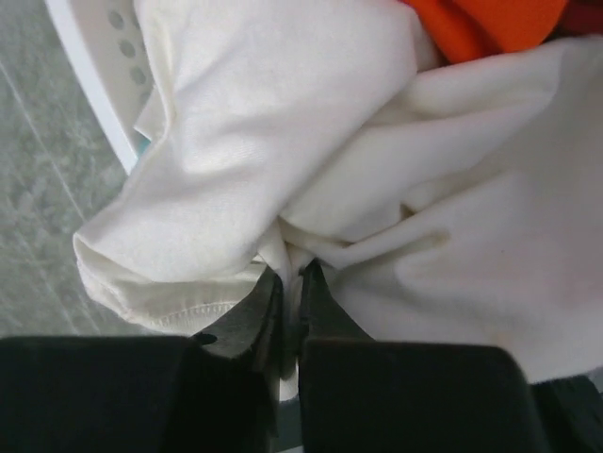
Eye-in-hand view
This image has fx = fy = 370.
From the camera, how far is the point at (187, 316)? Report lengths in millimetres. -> 136 mm.
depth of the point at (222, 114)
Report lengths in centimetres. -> 11 cm.
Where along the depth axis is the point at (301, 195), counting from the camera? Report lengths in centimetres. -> 12 cm.
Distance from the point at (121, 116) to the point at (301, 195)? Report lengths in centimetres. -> 9 cm.
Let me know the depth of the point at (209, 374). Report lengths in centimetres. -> 4 cm.
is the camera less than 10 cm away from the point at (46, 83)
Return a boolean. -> False
